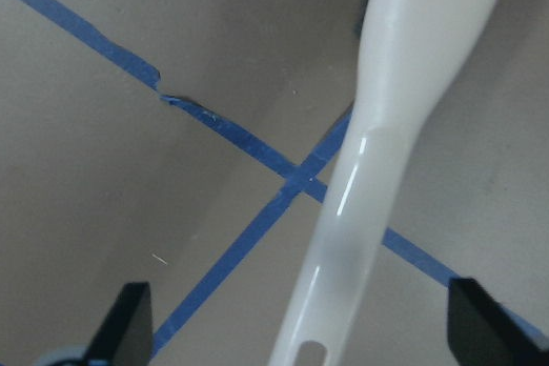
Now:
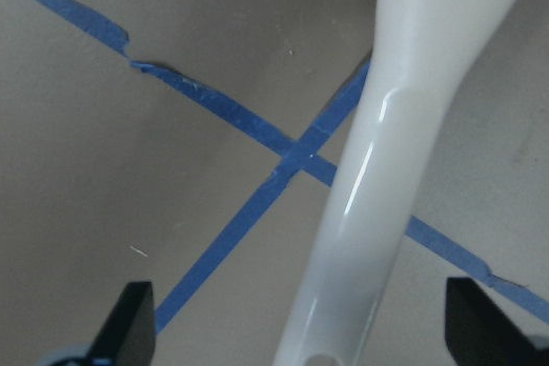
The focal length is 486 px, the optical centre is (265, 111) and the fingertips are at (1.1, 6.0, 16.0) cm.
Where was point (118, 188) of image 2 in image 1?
[144, 203]
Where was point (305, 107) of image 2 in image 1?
[306, 138]
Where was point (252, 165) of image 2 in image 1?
[260, 186]
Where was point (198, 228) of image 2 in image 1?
[212, 240]
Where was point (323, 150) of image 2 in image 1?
[321, 175]
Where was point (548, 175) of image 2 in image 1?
[516, 202]
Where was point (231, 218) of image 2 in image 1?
[241, 231]
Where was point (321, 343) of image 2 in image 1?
[314, 327]
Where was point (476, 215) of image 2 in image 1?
[455, 236]
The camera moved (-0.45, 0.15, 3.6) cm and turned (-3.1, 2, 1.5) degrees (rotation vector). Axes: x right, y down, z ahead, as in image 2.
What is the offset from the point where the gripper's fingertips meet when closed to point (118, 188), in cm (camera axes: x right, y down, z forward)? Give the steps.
In image 1: (144, 203)
Lens distortion: small, but the parallax is too slight for a reliable depth
Estimated depth ≈ 22.1 cm
Right of the camera = (x − centre x) × depth / focal length = (118 − 265) × 22.1 / 486 = -6.7 cm
Down from the camera = (y − centre y) × depth / focal length = (188 − 111) × 22.1 / 486 = 3.5 cm
Offset = (right, down, depth) − fingertips = (-6.7, 3.5, 22.1) − (1.1, 6.0, 16.0) = (-7.8, -2.5, 6.1) cm
Between the fingers? no
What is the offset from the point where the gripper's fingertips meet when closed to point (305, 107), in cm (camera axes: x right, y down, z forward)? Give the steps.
In image 1: (306, 138)
Lens distortion: small
Without the rotation = (306, 138) rotated by (3.1, -2, -1.5) degrees = (289, 111)
Shift in x = 289 − 305 = -16 px
Pixels from centre = 289 − 265 = 24 px
Depth = (focal length × move right − pixels from centre × move ahead) / shift = (486 × (-0.45) − 24 × 3.6) / (-16) = (-218.7 − 86.4) / (-16) = -305.1 / (-16) = 19.1 cm
Right of the camera = (x − centre x) × depth / focal length = (305 − 265) × 19.1 / 486 = 1.6 cm
Down from the camera = (y − centre y) × depth / focal length = (107 − 111) × 19.1 / 486 = -0.2 cm
Offset = (right, down, depth) − fingertips = (1.6, -0.2, 19.1) − (1.1, 6.0, 16.0) = (0.5, -6.2, 3.1) cm
Between the fingers? no
